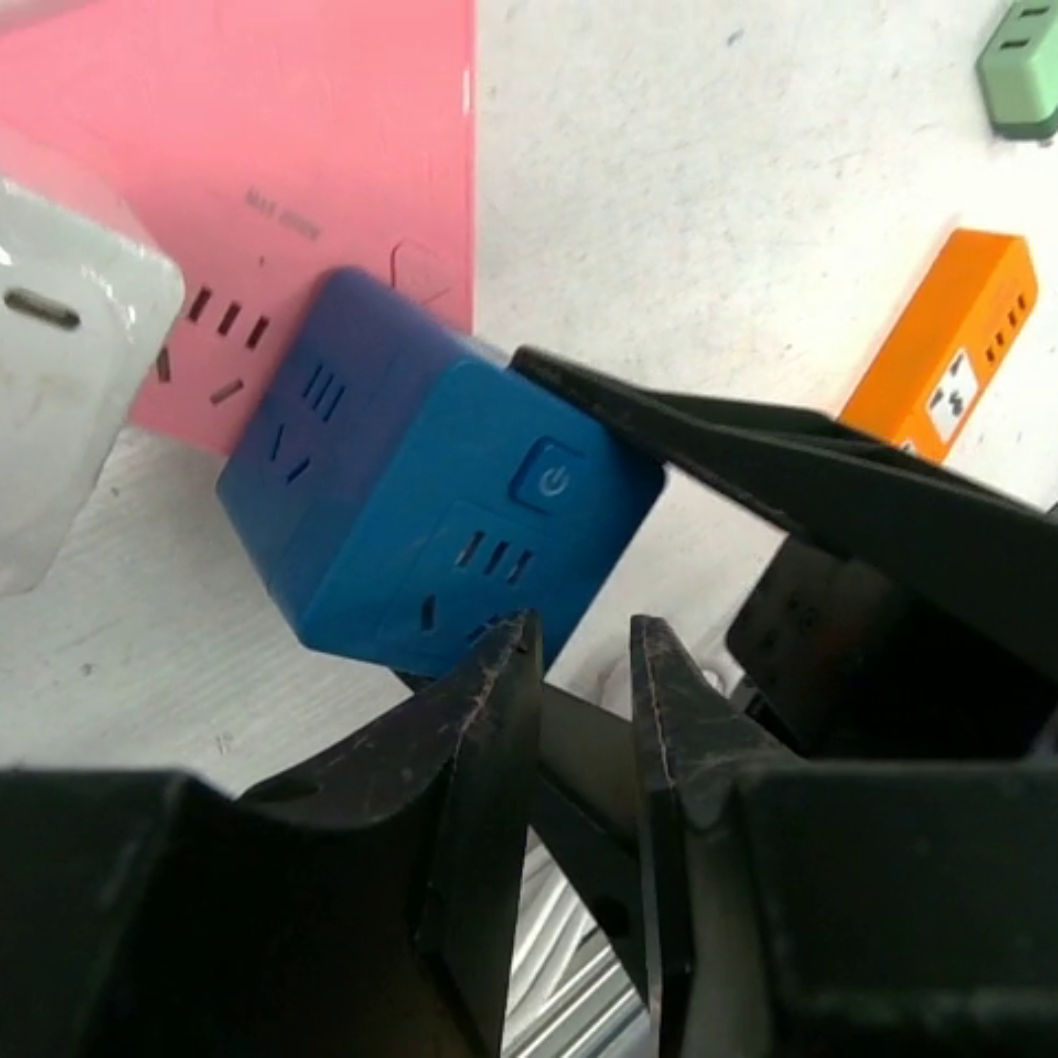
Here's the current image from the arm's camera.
**To pick up the blue plug adapter at (415, 497), how wide is it across? A rough figure will do.**
Around 79 millimetres.

